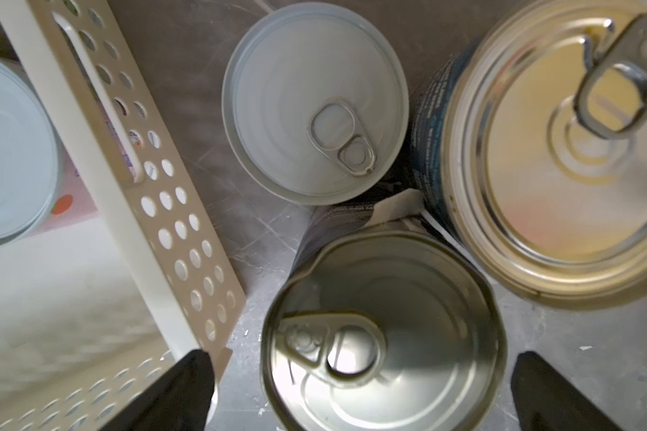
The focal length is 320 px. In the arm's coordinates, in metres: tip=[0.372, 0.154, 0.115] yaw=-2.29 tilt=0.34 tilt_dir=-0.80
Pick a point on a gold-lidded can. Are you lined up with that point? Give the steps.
Gold-lidded can: pixel (594, 134)
Spot straight below the gripper: (355, 366)
Gap right in the image ≈ 0.067 m
Gap up in the image ≈ 0.064 m
Image right, in the arm's axes = (cos(yaw), sin(yaw)) = (cos(-2.29), sin(-2.29)) = (-0.659, -0.752)
Image up, in the arm's axes = (-sin(yaw), cos(yaw)) = (0.752, -0.659)
Move = gap right × image right + gap up × image up = 0.067 × (-0.659, -0.752) + 0.064 × (0.752, -0.659) = (0.004, -0.093) m
New position = tip + move = (0.372, 0.154) + (0.004, -0.093) = (0.376, 0.061) m
Length of the move = √(0.004² + (-0.093)²) = 0.093 m
Lined up (within 0.02 m)? 0.093 ≥ 0.02, so no
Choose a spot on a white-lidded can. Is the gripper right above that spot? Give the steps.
White-lidded can: pixel (316, 105)
Spot straight below the gripper: (355, 366)
Gap right in the image ≈ -0.016 m
Gap up in the image ≈ 0.075 m
Image right, in the arm's axes = (cos(yaw), sin(yaw)) = (cos(-2.29), sin(-2.29)) = (-0.659, -0.752)
Image up, in the arm's axes = (-sin(yaw), cos(yaw)) = (0.752, -0.659)
Move = gap right × image right + gap up × image up = -0.016 × (-0.659, -0.752) + 0.075 × (0.752, -0.659) = (0.067, -0.037) m
New position = tip + move = (0.372, 0.154) + (0.067, -0.037) = (0.439, 0.117) m
Length of the move = √(0.067² + (-0.037)²) = 0.077 m
Lined up (within 0.02 m)? 0.077 ≥ 0.02, so no
